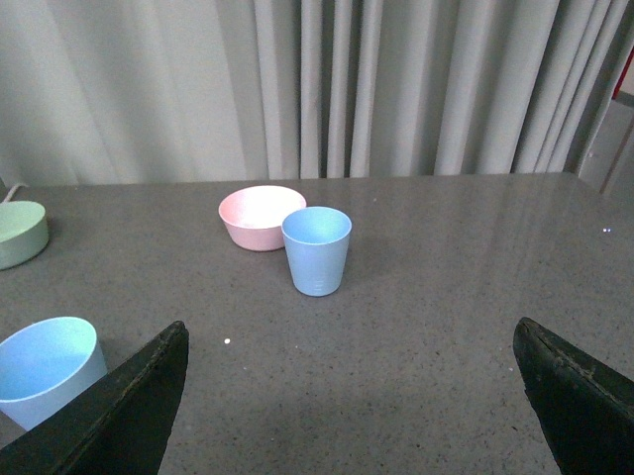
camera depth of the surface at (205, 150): 68.5 cm.
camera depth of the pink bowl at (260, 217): 58.5 cm.
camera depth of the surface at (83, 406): 6.9 cm.
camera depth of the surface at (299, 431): 31.4 cm.
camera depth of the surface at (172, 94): 63.0 cm.
